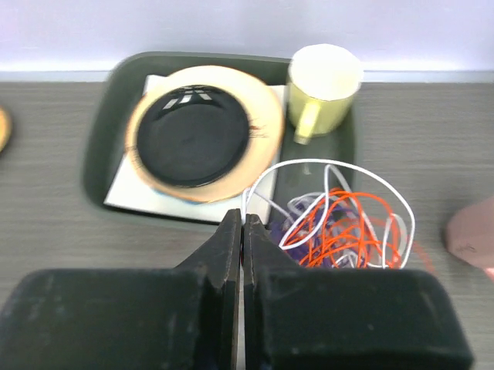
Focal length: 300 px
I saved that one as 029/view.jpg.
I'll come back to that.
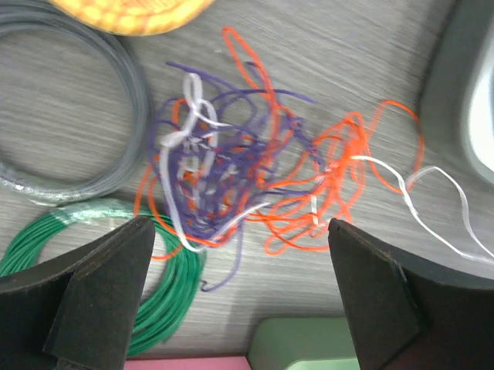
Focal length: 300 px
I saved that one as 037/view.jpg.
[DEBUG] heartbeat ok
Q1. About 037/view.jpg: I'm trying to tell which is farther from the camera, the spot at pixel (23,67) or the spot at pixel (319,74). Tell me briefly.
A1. The spot at pixel (319,74) lies farther out.

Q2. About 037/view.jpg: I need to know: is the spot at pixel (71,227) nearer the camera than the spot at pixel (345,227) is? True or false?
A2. False

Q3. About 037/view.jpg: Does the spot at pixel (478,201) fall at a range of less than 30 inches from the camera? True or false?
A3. True

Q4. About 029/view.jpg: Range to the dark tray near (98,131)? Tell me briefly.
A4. It's 16.1 inches away.

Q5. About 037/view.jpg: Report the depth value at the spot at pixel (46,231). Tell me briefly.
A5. About 7.4 inches from the camera.

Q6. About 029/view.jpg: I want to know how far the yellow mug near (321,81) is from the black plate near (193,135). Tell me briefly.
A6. Estimated: 6.8 inches.

